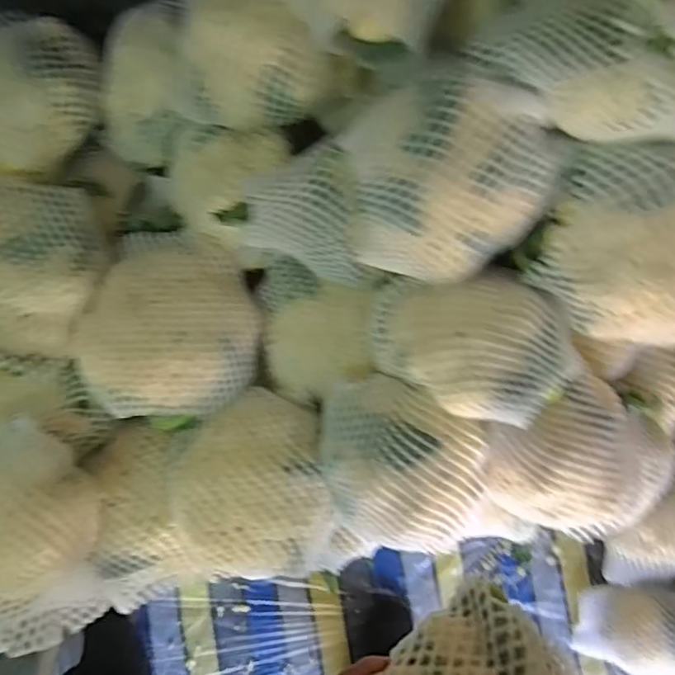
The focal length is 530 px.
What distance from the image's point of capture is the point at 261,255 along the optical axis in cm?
68.2

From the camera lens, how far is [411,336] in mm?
624

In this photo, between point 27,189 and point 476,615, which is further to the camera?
point 27,189

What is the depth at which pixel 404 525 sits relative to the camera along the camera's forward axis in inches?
24.72

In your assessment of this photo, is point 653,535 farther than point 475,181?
Yes

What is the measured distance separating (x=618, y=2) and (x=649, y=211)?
0.595ft

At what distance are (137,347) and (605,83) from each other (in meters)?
0.541

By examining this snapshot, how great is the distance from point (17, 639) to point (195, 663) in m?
0.433

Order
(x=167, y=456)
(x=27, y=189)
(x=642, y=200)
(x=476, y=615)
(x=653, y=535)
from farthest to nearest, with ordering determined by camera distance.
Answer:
(x=653, y=535) > (x=167, y=456) > (x=27, y=189) > (x=642, y=200) > (x=476, y=615)

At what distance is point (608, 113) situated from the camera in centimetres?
48.1

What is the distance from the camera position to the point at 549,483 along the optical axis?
602mm

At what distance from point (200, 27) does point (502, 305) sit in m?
0.434

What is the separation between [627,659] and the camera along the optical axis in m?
0.889

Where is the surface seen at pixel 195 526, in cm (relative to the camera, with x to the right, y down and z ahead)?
(-16.9, 22.3, 62.8)

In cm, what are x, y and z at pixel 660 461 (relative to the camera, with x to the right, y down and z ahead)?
(44.7, 17.2, 73.4)

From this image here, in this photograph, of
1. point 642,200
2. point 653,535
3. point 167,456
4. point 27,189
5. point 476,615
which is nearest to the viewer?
point 476,615

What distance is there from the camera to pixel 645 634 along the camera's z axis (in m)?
0.868

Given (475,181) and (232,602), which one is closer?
(475,181)

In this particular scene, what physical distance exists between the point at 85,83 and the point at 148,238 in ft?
0.635

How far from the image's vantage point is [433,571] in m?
0.942

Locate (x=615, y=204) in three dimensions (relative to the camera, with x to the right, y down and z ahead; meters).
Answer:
(0.266, -0.128, 0.508)

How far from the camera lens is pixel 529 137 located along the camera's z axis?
508 millimetres

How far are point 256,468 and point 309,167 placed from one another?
0.350 m
